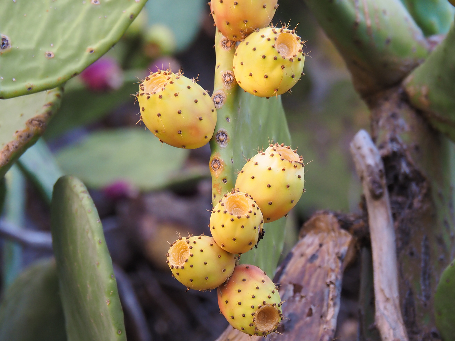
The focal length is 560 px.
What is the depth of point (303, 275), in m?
0.571
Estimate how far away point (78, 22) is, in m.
0.506
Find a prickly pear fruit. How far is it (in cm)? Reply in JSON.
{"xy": [177, 109], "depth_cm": 40.7}
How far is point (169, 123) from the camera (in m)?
0.410
